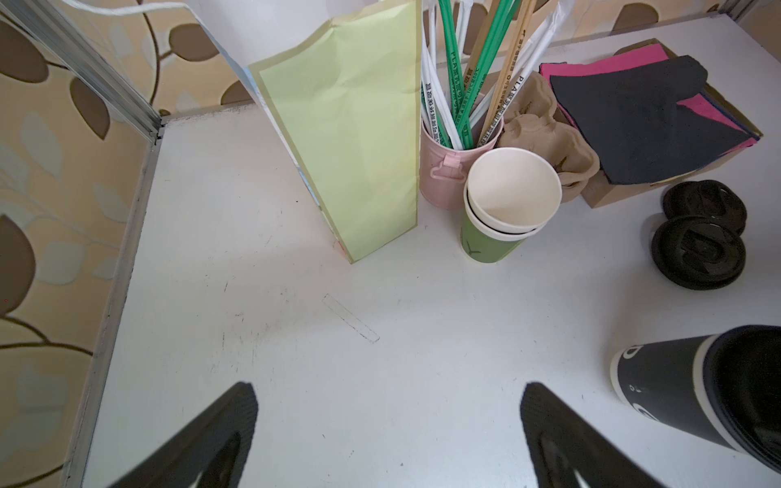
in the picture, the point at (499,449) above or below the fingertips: below
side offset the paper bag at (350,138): left by 3 cm
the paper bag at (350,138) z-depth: 21 cm
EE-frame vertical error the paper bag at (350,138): up by 6 cm
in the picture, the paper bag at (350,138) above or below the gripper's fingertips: above
